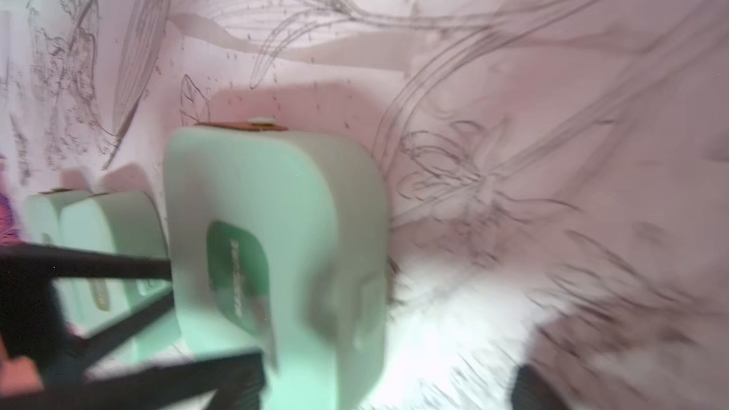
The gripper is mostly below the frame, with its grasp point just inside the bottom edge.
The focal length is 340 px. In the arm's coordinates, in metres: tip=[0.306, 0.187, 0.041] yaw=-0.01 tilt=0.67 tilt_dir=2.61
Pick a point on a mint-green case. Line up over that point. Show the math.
Mint-green case: at (277, 201)
Going straight down, the gripper lands at: (431, 340)
Gap right in the image ~ -0.041 m
Gap up in the image ~ 0.046 m
Image right, in the arm's axes = (cos(yaw), sin(yaw)) = (cos(-0.01), sin(-0.01)) = (1.000, -0.010)
Image up, in the arm's axes = (-sin(yaw), cos(yaw)) = (0.010, 1.000)
Move = gap right * image right + gap up * image up = -0.041 * (1.000, -0.010) + 0.046 * (0.010, 1.000) = (-0.041, 0.046) m
Goal = tip + move = (0.306, 0.187) + (-0.041, 0.046) = (0.265, 0.233) m
Length of the move = sqrt((-0.041)**2 + 0.046**2) = 0.062 m
Lined up before moving (within 0.02 m)? 0.062 >= 0.02, so no
